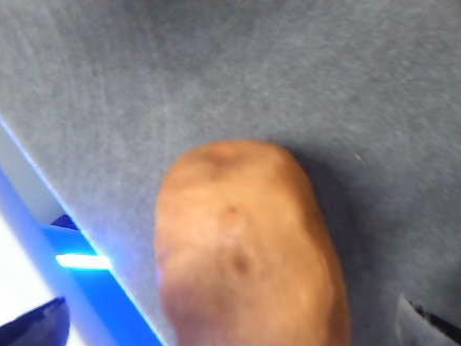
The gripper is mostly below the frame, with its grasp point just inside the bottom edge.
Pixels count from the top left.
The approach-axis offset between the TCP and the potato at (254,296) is 0.016 metres.
